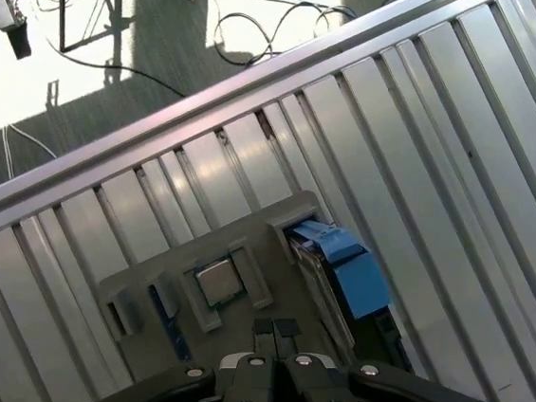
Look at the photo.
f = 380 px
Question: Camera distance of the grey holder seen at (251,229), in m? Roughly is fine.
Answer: Approximately 0.33 metres.

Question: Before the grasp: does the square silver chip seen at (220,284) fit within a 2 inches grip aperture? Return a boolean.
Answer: True

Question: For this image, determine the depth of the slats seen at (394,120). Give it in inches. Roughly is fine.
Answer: Approximately 13 inches.

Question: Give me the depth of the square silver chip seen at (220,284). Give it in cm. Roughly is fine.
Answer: Approximately 32 centimetres.

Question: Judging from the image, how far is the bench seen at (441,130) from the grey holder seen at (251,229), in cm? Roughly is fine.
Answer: Approximately 20 centimetres.

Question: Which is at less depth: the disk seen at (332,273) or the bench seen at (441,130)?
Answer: The disk.

